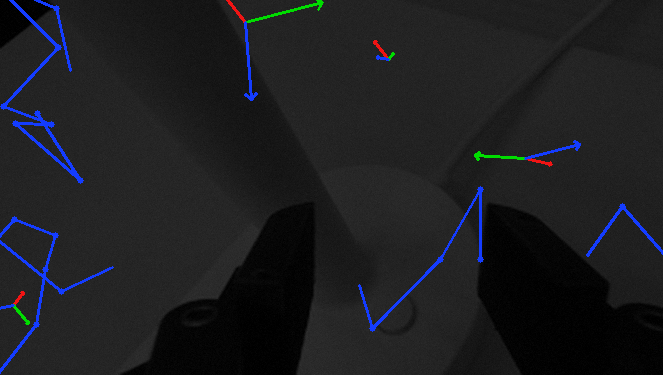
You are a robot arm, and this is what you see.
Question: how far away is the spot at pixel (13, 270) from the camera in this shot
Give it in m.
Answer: Depth: 0.271 metres.

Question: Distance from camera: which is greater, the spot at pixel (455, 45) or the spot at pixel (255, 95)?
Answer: The spot at pixel (455, 45) is further.

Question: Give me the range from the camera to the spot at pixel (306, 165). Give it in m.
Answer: Roughly 0.095 metres from the viewpoint.

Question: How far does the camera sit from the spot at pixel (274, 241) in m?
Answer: Its depth is about 0.080 metres.

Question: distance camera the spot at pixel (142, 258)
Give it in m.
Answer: The camera is 0.243 metres from the spot at pixel (142, 258).

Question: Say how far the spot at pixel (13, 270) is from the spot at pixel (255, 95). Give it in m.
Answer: Looks like 0.253 metres.

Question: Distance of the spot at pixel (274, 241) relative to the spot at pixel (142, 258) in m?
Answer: Approximately 0.187 metres.

